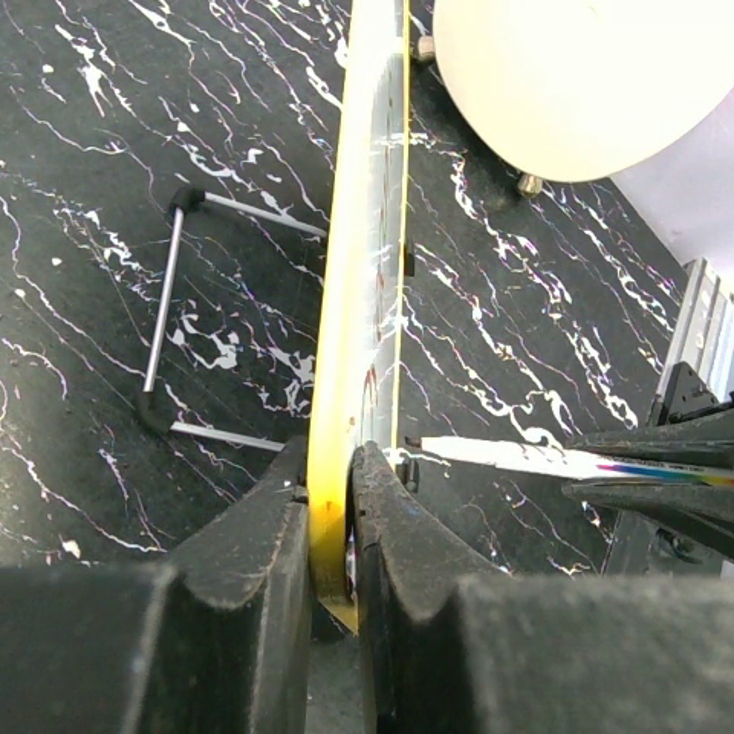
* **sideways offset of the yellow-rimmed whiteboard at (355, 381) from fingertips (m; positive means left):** -0.005
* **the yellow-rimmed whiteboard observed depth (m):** 0.127
